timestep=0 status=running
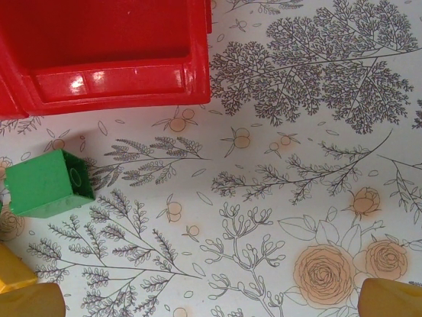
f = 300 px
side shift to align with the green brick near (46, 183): left: 10.0 cm
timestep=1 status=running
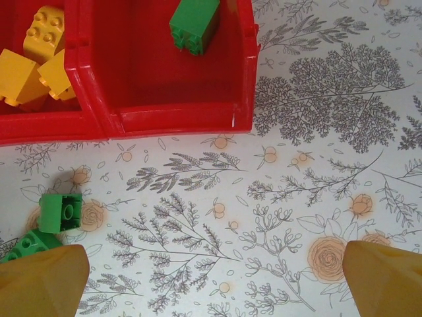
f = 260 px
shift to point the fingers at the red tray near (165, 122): left: 3.8 cm, then up: 1.0 cm
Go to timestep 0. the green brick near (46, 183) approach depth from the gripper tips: 9.6 cm
